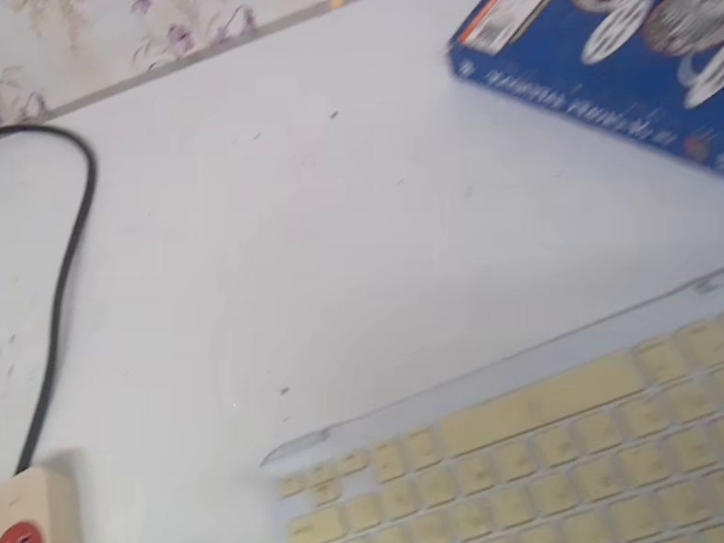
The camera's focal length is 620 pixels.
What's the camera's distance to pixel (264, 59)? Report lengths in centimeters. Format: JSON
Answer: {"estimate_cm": 50.6}
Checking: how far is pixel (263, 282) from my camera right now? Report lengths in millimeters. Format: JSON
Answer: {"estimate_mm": 388}
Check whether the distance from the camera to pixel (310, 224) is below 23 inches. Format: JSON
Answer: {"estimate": true}
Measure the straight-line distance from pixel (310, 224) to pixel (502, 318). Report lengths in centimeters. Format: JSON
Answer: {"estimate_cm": 13.1}
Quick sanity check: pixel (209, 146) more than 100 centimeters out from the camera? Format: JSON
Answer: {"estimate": false}
